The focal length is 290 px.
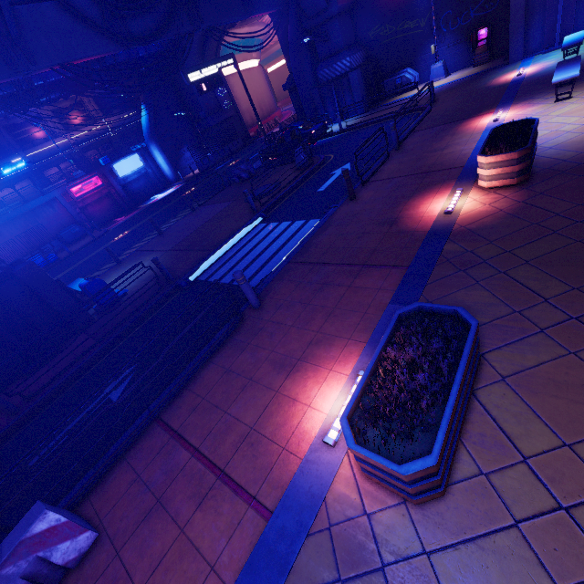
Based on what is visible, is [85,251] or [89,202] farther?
[89,202]

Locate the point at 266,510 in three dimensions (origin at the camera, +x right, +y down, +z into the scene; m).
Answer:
(-0.31, 2.73, 3.65)

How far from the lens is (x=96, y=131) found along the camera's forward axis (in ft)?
114

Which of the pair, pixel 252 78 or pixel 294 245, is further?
pixel 252 78

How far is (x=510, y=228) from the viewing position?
5.89 m

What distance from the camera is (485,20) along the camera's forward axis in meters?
18.3

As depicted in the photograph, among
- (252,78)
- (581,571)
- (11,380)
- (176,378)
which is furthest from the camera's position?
(252,78)

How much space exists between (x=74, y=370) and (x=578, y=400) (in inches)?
428

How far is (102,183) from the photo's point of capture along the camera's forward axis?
3133cm

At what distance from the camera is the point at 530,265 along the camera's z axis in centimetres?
499

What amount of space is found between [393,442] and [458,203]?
6.55 m

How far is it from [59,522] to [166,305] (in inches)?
260

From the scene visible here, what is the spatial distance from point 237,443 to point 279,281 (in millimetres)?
4255

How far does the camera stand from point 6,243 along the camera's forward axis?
26562mm

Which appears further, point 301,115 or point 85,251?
point 301,115

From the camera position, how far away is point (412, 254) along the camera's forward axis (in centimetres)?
650

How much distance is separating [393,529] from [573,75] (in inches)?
529

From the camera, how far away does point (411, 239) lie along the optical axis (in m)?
6.95

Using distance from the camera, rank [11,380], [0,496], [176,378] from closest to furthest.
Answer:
[0,496] → [176,378] → [11,380]

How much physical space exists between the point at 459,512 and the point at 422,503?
348 millimetres

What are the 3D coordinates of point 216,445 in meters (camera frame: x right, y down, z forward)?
(-1.20, 2.45, 4.66)

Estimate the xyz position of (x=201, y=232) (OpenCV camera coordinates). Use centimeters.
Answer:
(-448, -295, 1441)

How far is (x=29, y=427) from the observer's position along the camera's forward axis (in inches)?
293
